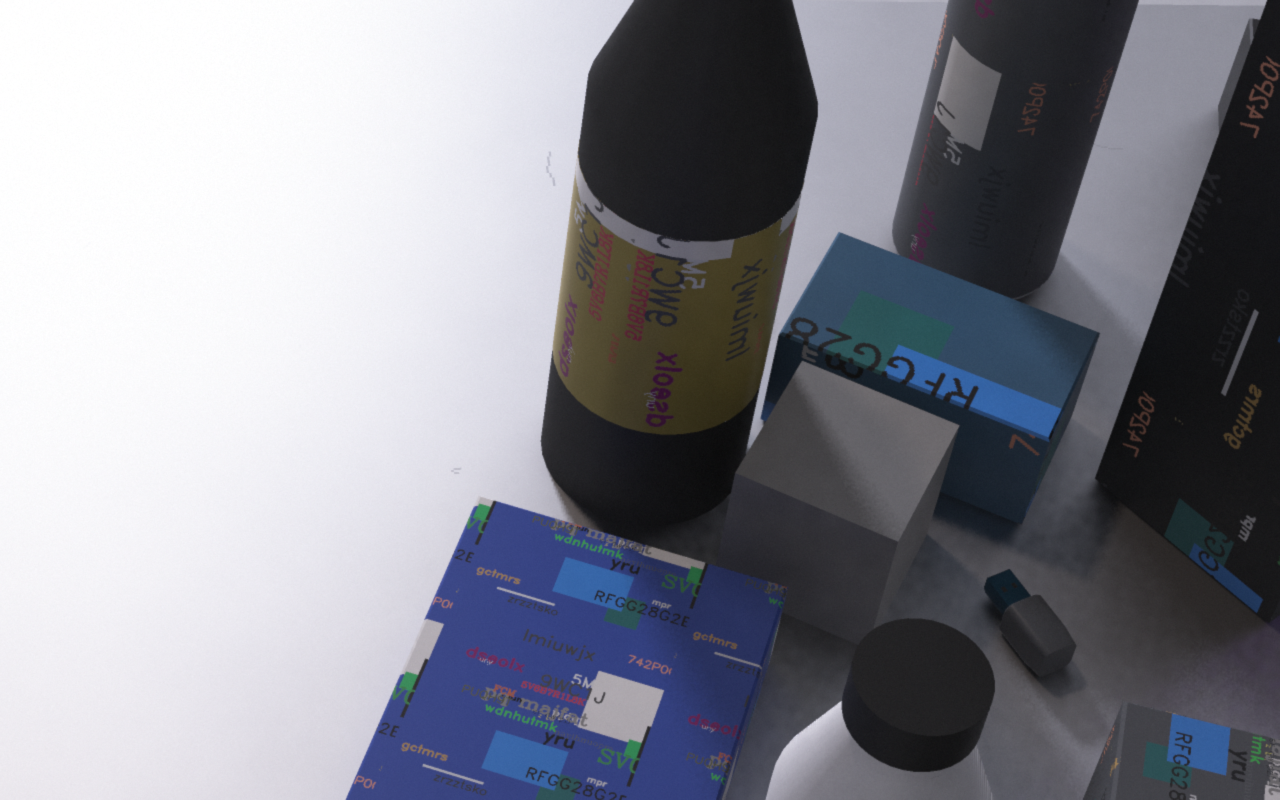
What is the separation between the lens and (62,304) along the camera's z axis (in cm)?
82.6

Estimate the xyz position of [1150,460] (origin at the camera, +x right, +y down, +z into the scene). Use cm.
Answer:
(14.7, 1.7, 80.2)

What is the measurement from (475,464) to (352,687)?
3.43 inches

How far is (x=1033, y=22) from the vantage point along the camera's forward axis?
30.79 inches

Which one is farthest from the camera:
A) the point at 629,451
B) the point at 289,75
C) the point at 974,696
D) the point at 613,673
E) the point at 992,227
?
the point at 289,75

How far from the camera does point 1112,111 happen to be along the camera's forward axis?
939mm

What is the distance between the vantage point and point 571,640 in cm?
72.2

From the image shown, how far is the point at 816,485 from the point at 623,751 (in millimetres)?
97

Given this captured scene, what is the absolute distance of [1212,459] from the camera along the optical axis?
782 mm

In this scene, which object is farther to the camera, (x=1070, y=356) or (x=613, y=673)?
(x=1070, y=356)

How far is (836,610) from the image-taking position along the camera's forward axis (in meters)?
0.768

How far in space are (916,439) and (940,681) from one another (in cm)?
19.7

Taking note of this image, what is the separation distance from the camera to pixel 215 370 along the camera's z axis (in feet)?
2.676

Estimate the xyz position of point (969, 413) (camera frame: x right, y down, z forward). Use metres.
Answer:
(0.094, 0.004, 0.788)

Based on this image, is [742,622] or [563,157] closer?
[742,622]

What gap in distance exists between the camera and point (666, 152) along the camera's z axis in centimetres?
69.1
